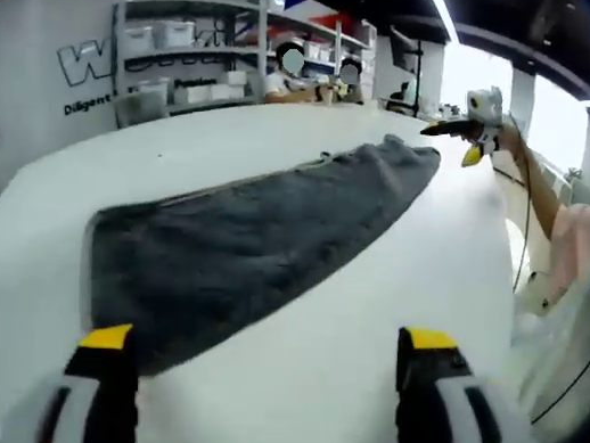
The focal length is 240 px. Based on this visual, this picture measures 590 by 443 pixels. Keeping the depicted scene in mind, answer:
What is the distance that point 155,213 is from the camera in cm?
20.5

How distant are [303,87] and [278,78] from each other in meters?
0.20

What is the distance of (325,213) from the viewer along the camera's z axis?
243 millimetres

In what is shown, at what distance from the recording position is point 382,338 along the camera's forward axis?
14.3 cm

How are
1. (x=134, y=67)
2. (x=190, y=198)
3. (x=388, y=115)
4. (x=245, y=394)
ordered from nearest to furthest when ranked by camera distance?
(x=245, y=394), (x=190, y=198), (x=388, y=115), (x=134, y=67)

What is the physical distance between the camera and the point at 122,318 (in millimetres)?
107

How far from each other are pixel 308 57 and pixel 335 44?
77.3cm

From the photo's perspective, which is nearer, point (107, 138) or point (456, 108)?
point (107, 138)

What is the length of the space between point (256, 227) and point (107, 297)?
0.453 feet

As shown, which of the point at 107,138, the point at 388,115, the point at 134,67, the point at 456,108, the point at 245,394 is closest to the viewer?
the point at 245,394

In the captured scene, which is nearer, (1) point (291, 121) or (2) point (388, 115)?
(1) point (291, 121)

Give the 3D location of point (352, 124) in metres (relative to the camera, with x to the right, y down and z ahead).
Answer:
(0.220, -0.361, 0.830)

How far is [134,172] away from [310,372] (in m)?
0.41

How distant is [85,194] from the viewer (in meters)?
0.28

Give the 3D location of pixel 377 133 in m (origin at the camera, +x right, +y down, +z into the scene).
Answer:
(0.281, -0.292, 0.734)

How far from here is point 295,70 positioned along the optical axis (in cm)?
160.8

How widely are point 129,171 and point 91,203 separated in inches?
4.65

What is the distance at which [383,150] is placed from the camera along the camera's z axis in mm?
451

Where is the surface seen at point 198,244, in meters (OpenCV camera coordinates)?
(-0.077, 0.018, 0.180)

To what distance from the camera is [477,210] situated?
329 millimetres

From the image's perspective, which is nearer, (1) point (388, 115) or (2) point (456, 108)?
(1) point (388, 115)

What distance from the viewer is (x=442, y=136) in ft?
3.36

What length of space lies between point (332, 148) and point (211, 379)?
491 millimetres
